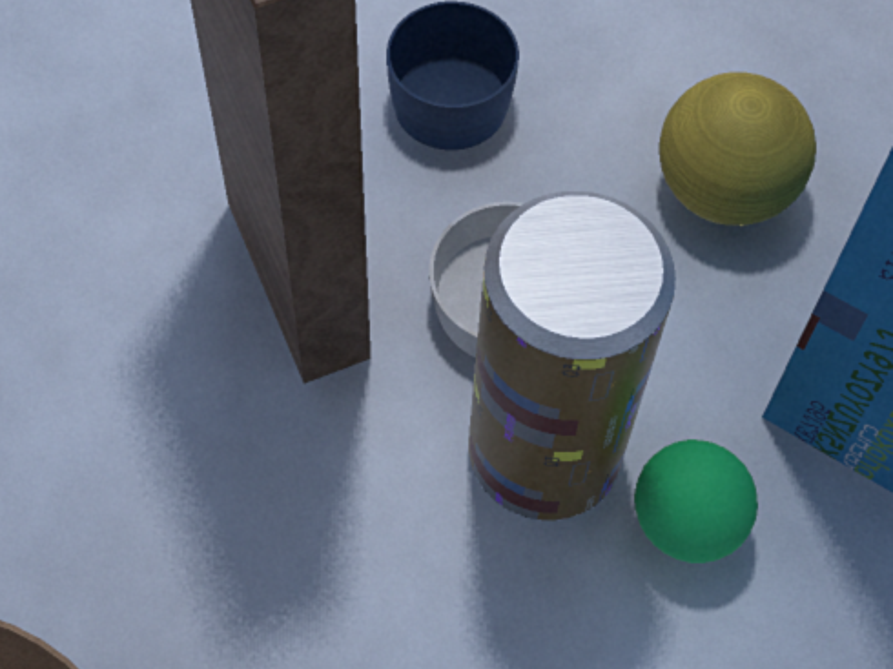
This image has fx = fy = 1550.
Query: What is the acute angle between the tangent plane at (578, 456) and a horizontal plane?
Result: 90°
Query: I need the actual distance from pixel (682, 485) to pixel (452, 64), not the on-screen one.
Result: 8 inches
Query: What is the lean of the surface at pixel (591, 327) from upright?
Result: 90°
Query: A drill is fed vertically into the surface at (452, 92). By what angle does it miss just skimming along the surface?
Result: 90°
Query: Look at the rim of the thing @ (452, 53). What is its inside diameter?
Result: 2 inches
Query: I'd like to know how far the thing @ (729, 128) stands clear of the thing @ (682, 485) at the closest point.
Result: 3 inches
